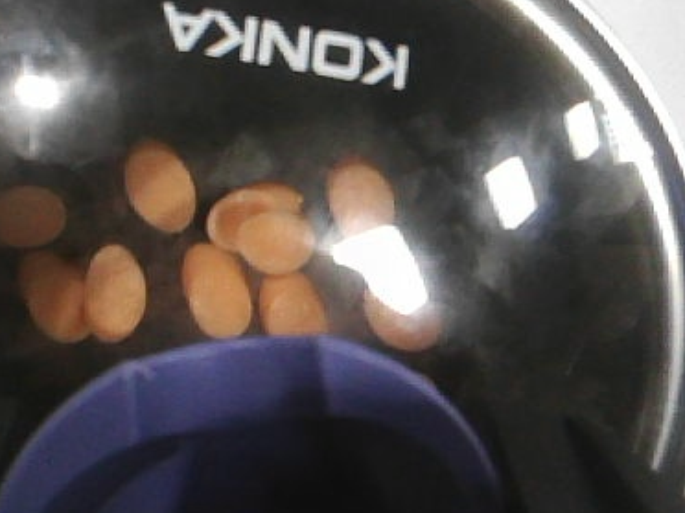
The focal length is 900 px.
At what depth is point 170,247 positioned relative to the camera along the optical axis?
0.235 m

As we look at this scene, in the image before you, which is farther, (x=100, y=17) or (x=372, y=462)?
(x=100, y=17)

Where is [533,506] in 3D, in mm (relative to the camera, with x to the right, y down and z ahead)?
(20, 26, 96)

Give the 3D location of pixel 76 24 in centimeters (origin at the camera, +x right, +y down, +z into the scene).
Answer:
(-5.8, -5.0, 19.2)

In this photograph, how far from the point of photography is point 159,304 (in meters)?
0.238

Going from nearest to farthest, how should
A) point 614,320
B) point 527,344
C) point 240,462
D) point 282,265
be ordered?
point 240,462, point 614,320, point 527,344, point 282,265

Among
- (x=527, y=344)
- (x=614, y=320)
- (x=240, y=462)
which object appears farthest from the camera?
(x=527, y=344)

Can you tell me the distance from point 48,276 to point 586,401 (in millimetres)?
131

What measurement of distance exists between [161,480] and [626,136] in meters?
0.117

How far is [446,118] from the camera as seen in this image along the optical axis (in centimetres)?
21.2

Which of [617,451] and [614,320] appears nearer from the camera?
[617,451]

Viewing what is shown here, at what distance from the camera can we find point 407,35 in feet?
0.655

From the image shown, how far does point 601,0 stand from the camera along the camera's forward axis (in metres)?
0.260

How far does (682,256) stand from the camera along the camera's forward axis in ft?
0.573

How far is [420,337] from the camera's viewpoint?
231 millimetres

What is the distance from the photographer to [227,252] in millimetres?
237

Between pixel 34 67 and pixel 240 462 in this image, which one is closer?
pixel 240 462

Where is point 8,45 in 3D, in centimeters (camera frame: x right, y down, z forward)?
(-7.2, -4.6, 18.9)

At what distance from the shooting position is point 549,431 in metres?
0.109

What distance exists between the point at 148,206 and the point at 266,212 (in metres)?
0.030

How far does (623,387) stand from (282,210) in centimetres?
9.1

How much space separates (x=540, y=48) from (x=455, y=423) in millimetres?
98
